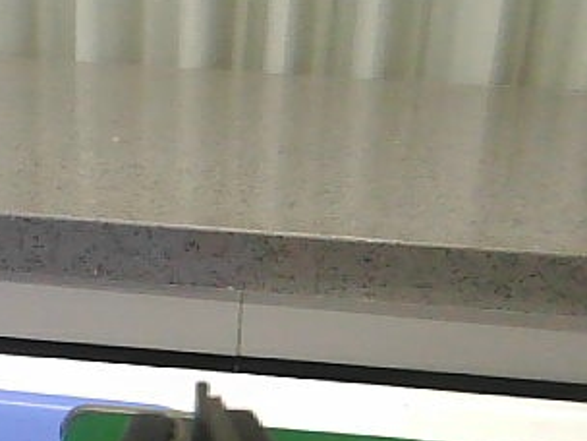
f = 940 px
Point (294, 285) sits 58.5 centimeters from the camera.
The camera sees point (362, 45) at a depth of 108.0 centimeters.
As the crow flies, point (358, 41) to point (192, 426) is 97.7 centimeters.
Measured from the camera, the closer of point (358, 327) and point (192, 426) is point (192, 426).
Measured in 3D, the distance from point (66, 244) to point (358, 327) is 19.0 centimeters.
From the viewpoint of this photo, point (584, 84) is 110.5 centimeters away.
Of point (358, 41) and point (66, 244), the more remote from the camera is point (358, 41).
